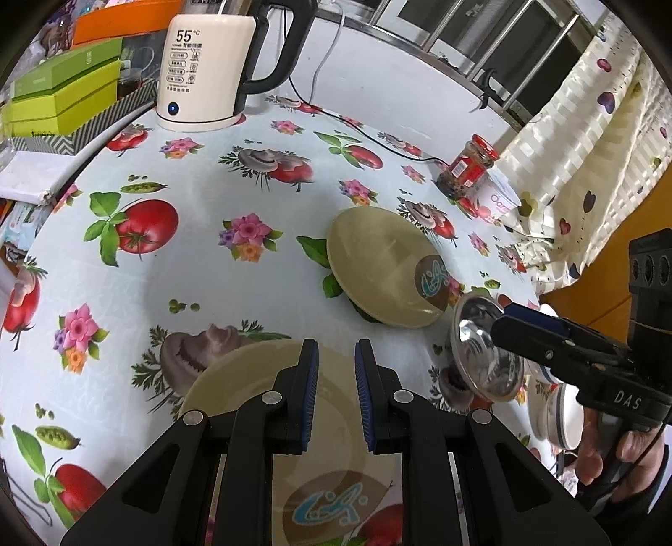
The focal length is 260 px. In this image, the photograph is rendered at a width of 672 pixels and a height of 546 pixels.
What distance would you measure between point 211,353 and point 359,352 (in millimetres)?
117

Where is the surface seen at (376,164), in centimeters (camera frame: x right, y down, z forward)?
(7.1, -19.8, 40.1)

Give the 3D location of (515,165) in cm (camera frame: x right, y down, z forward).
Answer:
(49.5, -31.9, 52.8)

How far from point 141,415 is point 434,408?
179 mm

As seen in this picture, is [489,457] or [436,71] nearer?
[489,457]

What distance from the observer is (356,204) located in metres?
0.32

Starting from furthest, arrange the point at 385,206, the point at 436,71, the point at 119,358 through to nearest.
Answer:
the point at 436,71 > the point at 385,206 > the point at 119,358

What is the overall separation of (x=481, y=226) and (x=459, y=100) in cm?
35.9

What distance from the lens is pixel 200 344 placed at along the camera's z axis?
0.17 metres

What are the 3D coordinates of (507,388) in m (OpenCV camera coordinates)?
(0.188, 0.115, 0.217)

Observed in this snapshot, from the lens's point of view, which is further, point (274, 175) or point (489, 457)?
point (274, 175)

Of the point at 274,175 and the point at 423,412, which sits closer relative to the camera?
the point at 423,412

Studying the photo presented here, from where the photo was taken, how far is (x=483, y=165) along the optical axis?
0.38 meters

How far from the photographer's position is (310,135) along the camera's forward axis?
37.7 cm

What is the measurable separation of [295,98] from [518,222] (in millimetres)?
689

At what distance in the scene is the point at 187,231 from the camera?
0.21m

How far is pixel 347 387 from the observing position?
0.18 m

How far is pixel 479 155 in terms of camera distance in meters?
0.36

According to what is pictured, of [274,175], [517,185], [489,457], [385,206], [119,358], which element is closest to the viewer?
[489,457]

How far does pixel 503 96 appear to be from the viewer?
0.46 meters

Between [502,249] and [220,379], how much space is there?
0.54 metres

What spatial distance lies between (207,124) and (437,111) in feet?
1.82

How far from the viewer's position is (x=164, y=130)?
0.26 metres
